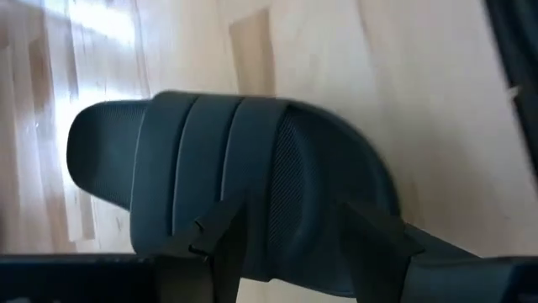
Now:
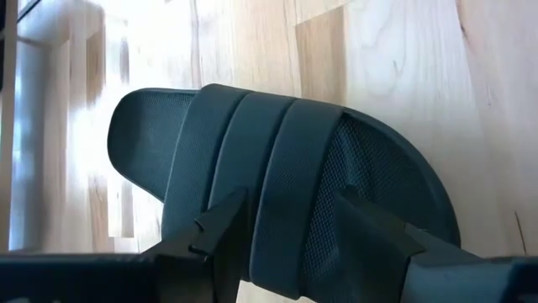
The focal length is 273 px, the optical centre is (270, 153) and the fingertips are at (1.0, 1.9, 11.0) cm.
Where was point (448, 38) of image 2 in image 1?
[353, 33]
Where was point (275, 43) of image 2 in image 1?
[212, 42]
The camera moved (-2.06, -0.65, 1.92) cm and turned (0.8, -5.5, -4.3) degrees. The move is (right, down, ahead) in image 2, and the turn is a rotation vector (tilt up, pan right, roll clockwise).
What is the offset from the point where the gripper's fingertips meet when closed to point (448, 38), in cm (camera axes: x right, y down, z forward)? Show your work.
In image 1: (353, 33)
Lens distortion: small
With the camera's turn undone = (353, 33) rotated by (-0.8, 5.5, 4.3) degrees = (391, 41)
Parallax in x = 391 - 448 = -57 px
Pixels from centre = 391 - 270 = 121 px
Depth = (focal length · move right - pixels from centre · move ahead) / parallax = (273 · (-2.06) - 121 · 1.92) / (-57) = (-562.38 - 232.32) / (-57) = -794.7 / (-57) = 13.9 cm
Right of the camera ≈ 9.2 cm
Down from the camera ≈ -6.0 cm
From the fingertips = (right, down, depth) - fingertips = (9.2, -6.0, 13.9) - (1.0, 1.9, 11.0) = (8.2, -7.9, 2.9) cm
Would closing now pinch that exact spot? no
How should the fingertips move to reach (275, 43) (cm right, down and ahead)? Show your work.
In image 1: (212, 42)
Lens distortion: small
With the camera's turn undone = (212, 42) rotated by (-0.8, 5.5, 4.3) degrees = (247, 45)
Parallax in x = 247 - 275 = -28 px
Pixels from centre = 247 - 270 = -23 px
Depth = (focal length · move right - pixels from centre · move ahead) / parallax = (273 · (-2.06) - (-23) · 1.92) / (-28) = (-562.38 - (-44.16)) / (-28) = -518.22 / (-28) = 18.5 cm
Right of the camera = (x - centre x) · depth / focal length = (275 - 270) · 18.5 / 273 = 0.3 cm
Down from the camera = (y - centre y) · depth / focal length = (43 - 153) · 18.5 / 273 = -7.5 cm
From the fingertips = (right, down, depth) - fingertips = (0.3, -7.5, 18.5) - (1.0, 1.9, 11.0) = (-0.7, -9.4, 7.5) cm
Would closing now pinch that exact spot? no
